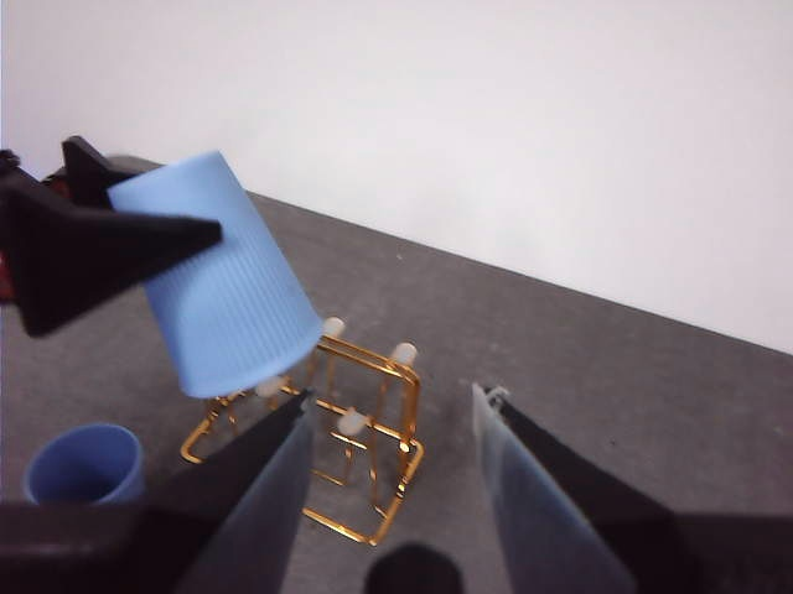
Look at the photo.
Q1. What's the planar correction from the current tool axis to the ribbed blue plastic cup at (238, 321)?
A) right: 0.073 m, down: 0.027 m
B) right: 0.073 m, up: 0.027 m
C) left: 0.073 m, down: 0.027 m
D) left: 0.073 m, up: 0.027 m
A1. C

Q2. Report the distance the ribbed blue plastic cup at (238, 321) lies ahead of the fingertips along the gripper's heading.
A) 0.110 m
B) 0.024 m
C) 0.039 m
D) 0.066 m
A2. A

